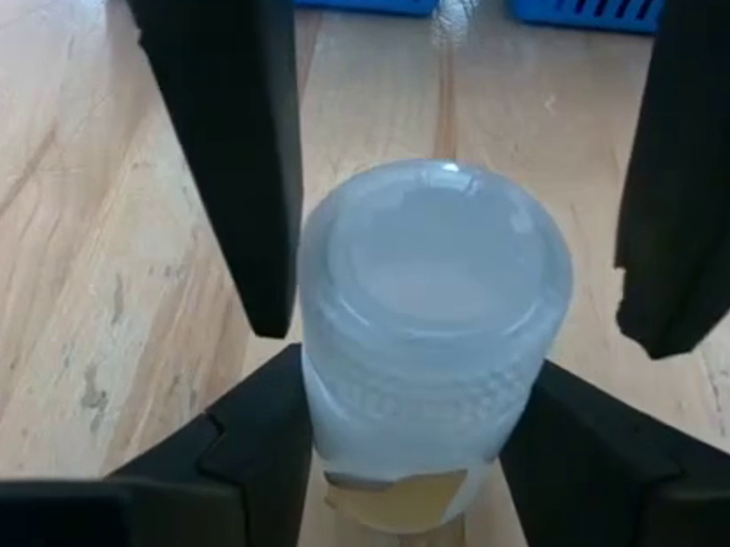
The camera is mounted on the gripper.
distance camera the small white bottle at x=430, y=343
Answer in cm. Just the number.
6

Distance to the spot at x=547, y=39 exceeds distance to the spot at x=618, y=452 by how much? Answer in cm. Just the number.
13

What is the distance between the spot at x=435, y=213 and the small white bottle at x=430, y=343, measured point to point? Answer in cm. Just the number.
2

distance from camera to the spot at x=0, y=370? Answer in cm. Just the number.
12

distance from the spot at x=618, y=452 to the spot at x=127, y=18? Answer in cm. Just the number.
21

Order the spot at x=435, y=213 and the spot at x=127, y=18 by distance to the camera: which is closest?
spot at x=435, y=213

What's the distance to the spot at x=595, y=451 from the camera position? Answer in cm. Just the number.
7

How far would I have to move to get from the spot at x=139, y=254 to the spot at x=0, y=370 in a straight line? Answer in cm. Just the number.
4

